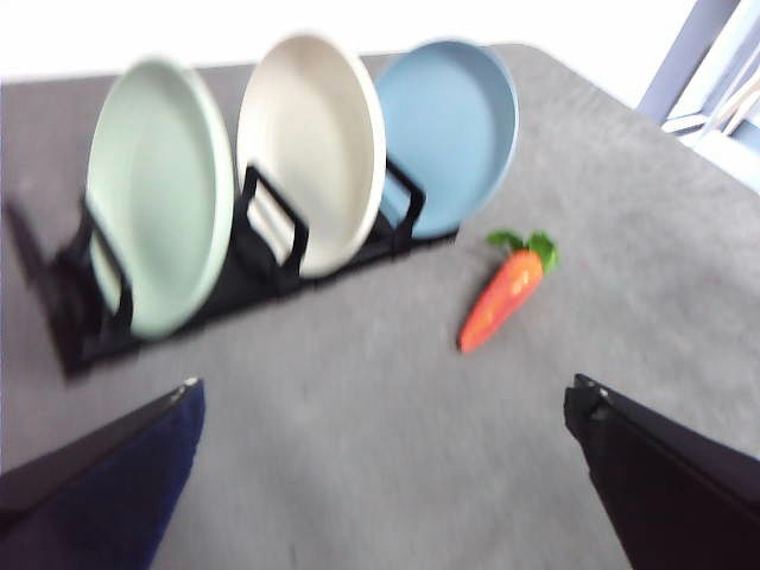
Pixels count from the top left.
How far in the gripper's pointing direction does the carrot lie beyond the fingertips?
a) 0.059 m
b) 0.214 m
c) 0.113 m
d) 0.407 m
d
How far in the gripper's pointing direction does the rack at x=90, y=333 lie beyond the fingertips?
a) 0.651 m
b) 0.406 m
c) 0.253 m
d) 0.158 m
c
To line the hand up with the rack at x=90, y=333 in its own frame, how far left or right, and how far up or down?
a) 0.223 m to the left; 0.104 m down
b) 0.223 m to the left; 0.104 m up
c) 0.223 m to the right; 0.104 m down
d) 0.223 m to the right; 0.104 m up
a
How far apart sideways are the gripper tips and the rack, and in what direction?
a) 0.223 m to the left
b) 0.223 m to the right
a
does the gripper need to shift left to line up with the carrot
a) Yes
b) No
b
